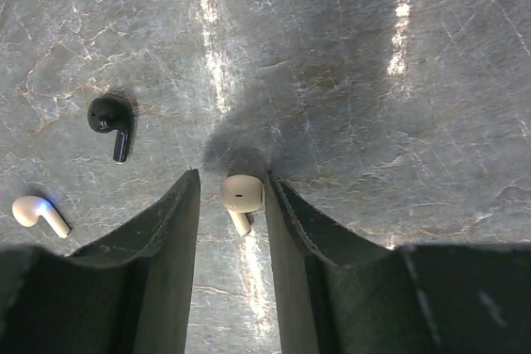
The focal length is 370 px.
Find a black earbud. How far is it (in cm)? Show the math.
Position in the image: (110, 113)
Opposite edges: (92, 129), (132, 129)
Apparent span = 132 − 92 = 40 px
Physical span ≈ 1.6 cm
Depth = focal length × physical span ÷ apparent span = 370 × 1.6 ÷ 40 = 14.8 cm
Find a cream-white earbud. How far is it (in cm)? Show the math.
Position in the image: (28, 208)
Opposite edges: (12, 205), (64, 221)
Apparent span = √((64 − 12)² + (221 − 205)²) = 54 px
Physical span ≈ 2.7 cm
Depth = focal length × physical span ÷ apparent span = 370 × 2.7 ÷ 54 = 18.5 cm
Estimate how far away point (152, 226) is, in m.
0.09
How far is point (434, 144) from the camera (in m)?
0.13
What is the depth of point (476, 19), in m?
0.11
